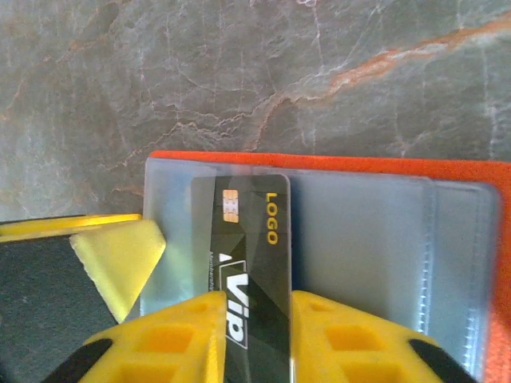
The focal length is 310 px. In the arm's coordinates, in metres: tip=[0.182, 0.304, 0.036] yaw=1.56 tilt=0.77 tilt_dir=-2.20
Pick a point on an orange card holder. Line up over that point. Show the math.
Orange card holder: pixel (478, 172)
Where the gripper would land: (266, 302)
Error right in the picture ≈ 0.053 m
Error up in the picture ≈ 0.040 m
Picture right, in the arm's axes = (cos(yaw), sin(yaw)) = (cos(1.56), sin(1.56)) = (0.011, 1.000)
Picture up, in the arm's axes = (-sin(yaw), cos(yaw)) = (-1.000, 0.011)
Move = error right × picture right + error up × picture up = 0.053 × (0.011, 1.000) + 0.040 × (-1.000, 0.011) = (-0.039, 0.053) m
New position = tip + move = (0.182, 0.304) + (-0.039, 0.053) = (0.143, 0.357) m
Length of the move = √((-0.039)² + 0.053²) = 0.066 m
Lined up already (within 0.02 m)? 0.066 ≥ 0.02, so no
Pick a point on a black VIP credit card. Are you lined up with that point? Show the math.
Black VIP credit card: pixel (251, 239)
Where the gripper would land: (266, 302)
Error right in the picture ≈ -0.006 m
Error up in the picture ≈ 0.019 m
Picture right, in the arm's axes = (cos(yaw), sin(yaw)) = (cos(1.56), sin(1.56)) = (0.011, 1.000)
Picture up, in the arm's axes = (-sin(yaw), cos(yaw)) = (-1.000, 0.011)
Move = error right × picture right + error up × picture up = -0.006 × (0.011, 1.000) + 0.019 × (-1.000, 0.011) = (-0.019, -0.006) m
New position = tip + move = (0.182, 0.304) + (-0.019, -0.006) = (0.163, 0.298) m
Length of the move = √((-0.019)² + (-0.006)²) = 0.01992 m
Lined up (within 0.02 m)? 0.01992 < 0.02, so yes
